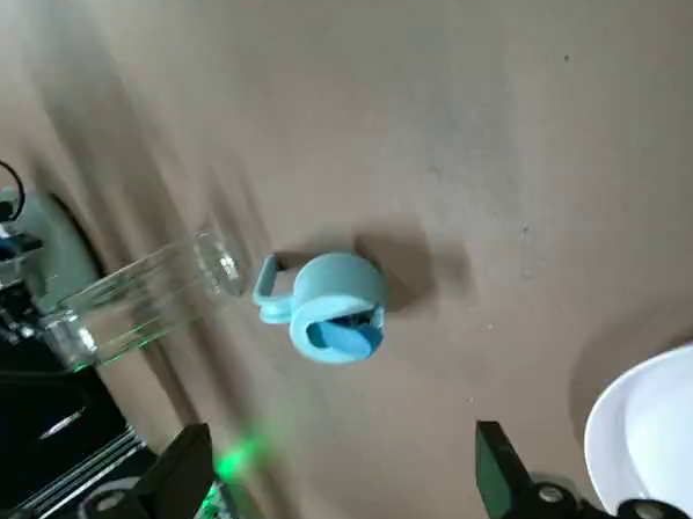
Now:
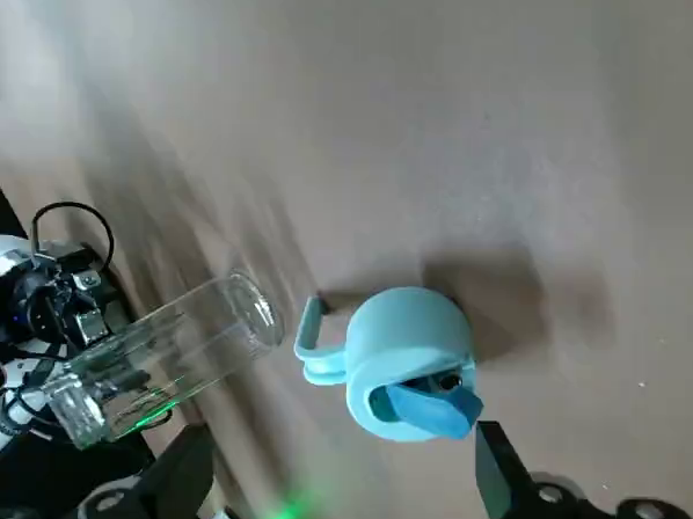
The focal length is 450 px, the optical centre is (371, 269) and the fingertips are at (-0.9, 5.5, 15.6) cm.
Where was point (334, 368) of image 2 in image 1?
[282, 310]
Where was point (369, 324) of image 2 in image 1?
[310, 278]
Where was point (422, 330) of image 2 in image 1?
[348, 283]
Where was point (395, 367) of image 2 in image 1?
[326, 309]
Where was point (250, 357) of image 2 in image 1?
[215, 305]
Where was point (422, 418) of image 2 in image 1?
[342, 346]
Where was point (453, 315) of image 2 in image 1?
[372, 274]
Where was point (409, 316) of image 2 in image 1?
[340, 273]
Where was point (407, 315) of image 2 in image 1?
[339, 272]
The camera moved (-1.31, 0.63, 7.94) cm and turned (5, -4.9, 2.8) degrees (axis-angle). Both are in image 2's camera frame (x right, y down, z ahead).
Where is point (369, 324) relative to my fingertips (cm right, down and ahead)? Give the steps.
In image 1: (310, 278)
Lens distortion: small
Corrected for the turn = (310, 278) rotated by (-5, 4.9, -2.8) degrees = (350, 319)
Parallax in x = 350 - 369 = -19 px
Pixels from centre = 350 - 371 = -21 px
Depth = (focal length * move right - pixels from centre * move ahead) / parallax = (450 * (-1.31) - (-21) * 7.94) / (-19) = (-589.5 - (-166.74)) / (-19) = -422.76 / (-19) = 22.3 cm
Right of the camera = (x - centre x) * depth / focal length = (369 - 371) * 22.3 / 450 = -0.1 cm
Down from the camera = (y - centre y) * depth / focal length = (324 - 269) * 22.3 / 450 = 2.7 cm
From the fingertips = (right, down, depth) - fingertips = (-0.1, 2.7, 22.3) - (-0.9, 5.5, 15.6) = (0.8, -2.8, 6.7) cm
Is that point where the fingertips would close? no
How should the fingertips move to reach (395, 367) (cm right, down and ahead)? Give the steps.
In image 1: (326, 309)
Lens distortion: small
Corrected for the turn = (326, 309) rotated by (-5, 4.9, -2.8) degrees = (367, 350)
Parallax in x = 367 - 395 = -28 px
Pixels from centre = 367 - 371 = -4 px
Depth = (focal length * move right - pixels from centre * move ahead) / parallax = (450 * (-1.31) - (-4) * 7.94) / (-28) = (-589.5 - (-31.76)) / (-28) = -557.74 / (-28) = 19.9 cm
Right of the camera = (x - centre x) * depth / focal length = (395 - 371) * 19.9 / 450 = 1.1 cm
Down from the camera = (y - centre y) * depth / focal length = (367 - 269) * 19.9 / 450 = 4.3 cm
From the fingertips = (right, down, depth) - fingertips = (1.1, 4.3, 19.9) - (-0.9, 5.5, 15.6) = (2.0, -1.2, 4.3) cm
Is that point where the fingertips would close? no
